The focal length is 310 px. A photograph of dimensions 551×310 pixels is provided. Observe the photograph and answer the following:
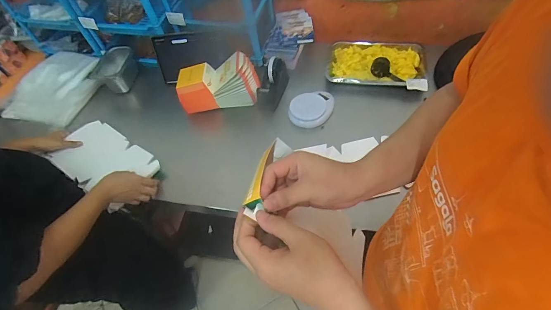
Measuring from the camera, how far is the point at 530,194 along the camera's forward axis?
20.1 cm

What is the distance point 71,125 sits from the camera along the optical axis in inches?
40.24

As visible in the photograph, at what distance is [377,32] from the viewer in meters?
1.078

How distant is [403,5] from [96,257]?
1179 millimetres

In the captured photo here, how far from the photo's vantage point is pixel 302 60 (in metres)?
1.089

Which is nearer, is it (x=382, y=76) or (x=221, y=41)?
(x=382, y=76)

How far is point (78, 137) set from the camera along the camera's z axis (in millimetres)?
925

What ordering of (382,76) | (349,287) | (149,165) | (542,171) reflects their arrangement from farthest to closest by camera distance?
(382,76), (149,165), (349,287), (542,171)

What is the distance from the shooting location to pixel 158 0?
1.068 meters

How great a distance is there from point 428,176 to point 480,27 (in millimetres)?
836

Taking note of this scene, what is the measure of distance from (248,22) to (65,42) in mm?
787

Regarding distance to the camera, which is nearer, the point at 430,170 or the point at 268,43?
the point at 430,170

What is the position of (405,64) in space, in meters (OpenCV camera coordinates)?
(0.410, -0.285, 0.980)

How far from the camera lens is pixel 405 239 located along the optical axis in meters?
0.389

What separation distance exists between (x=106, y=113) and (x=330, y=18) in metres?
0.835

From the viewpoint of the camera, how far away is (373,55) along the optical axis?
1024mm

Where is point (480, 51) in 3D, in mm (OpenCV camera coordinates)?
(248, -126, 375)

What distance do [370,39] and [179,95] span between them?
0.683m

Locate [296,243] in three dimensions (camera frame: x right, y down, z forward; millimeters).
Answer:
(23, 96, 339)

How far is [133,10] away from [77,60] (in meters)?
0.284

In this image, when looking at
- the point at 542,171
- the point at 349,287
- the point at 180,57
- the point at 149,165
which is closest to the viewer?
the point at 542,171

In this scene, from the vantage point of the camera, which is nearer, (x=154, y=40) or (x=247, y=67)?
(x=247, y=67)

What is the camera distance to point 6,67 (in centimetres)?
124.6
